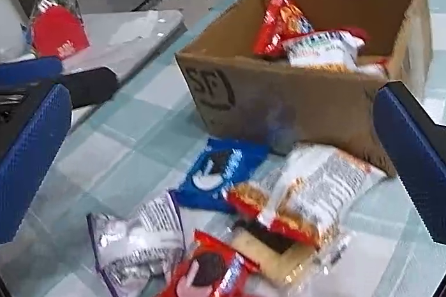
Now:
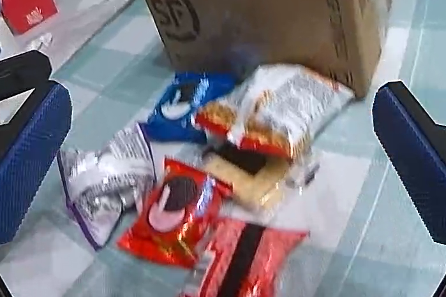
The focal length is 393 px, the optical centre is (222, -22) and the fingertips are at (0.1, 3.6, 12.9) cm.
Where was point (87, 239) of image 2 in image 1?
out of view
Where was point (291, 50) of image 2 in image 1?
[327, 130]
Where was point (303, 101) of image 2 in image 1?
[335, 187]
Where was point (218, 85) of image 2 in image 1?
[251, 156]
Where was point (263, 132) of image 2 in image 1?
[293, 218]
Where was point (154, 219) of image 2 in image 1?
[182, 293]
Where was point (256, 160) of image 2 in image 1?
[284, 242]
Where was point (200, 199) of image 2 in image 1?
[228, 276]
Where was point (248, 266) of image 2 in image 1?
out of view
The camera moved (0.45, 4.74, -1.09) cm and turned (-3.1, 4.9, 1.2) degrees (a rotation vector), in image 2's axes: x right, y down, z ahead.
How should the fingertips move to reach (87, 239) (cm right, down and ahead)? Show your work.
Match in image 1: out of view, so can't triangulate
Estimated depth ≈ 25.5 cm
Right of the camera ≈ -11.0 cm
Down from the camera ≈ 21.3 cm
From the fingertips = (right, down, depth) - fingertips = (-11.0, 21.3, 25.5) - (0.1, 3.6, 12.9) = (-11.1, 17.7, 12.6) cm
If I closed now, would that point be between the fingertips? no
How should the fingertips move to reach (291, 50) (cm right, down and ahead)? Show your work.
Match in image 1: (327, 130)
Lens distortion: too large to triangulate
Estimated depth ≈ 32.3 cm
Right of the camera ≈ 5.8 cm
Down from the camera ≈ 6.0 cm
From the fingertips = (right, down, depth) - fingertips = (5.8, 6.0, 32.3) - (0.1, 3.6, 12.9) = (5.7, 2.4, 19.4) cm
If I closed now, would that point be between the fingertips? no
